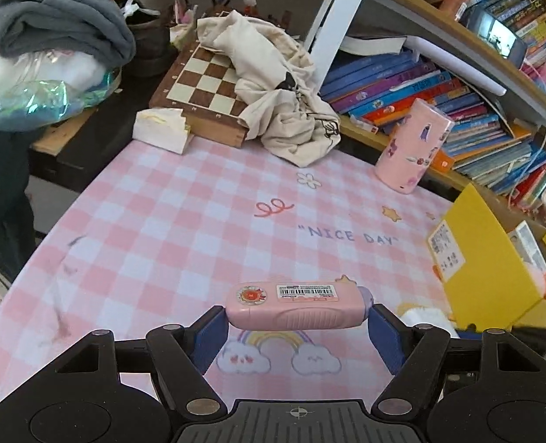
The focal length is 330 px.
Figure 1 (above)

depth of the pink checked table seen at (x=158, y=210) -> 32.3 cm
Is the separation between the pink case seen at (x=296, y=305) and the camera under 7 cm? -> nope
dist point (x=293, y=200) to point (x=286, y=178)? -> 5.0 cm
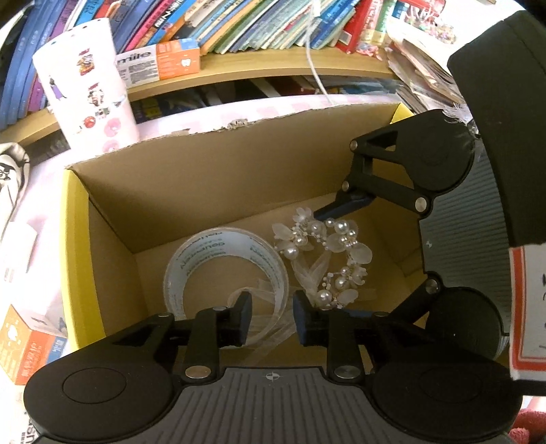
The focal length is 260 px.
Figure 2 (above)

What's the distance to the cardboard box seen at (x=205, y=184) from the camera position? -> 16.5 cm
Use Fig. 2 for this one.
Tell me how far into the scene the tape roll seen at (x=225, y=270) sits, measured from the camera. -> 20.1 cm
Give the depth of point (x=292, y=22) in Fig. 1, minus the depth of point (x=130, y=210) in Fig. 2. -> 52.8 cm
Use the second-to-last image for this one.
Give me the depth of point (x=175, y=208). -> 33.3 cm
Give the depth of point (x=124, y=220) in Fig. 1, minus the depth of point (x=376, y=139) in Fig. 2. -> 16.4 cm
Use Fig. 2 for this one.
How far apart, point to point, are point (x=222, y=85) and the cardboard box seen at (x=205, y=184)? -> 39.8 cm
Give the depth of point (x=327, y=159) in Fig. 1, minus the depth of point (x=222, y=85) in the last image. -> 9.7 cm
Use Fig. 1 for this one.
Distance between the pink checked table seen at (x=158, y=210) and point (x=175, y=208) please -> 1.8 cm
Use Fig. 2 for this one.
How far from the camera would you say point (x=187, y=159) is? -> 13.9 cm
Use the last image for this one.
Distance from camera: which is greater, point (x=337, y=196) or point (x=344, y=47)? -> point (x=344, y=47)
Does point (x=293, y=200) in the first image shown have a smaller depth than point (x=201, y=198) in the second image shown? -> nope
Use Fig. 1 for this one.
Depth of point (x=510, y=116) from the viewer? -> 66.0 cm
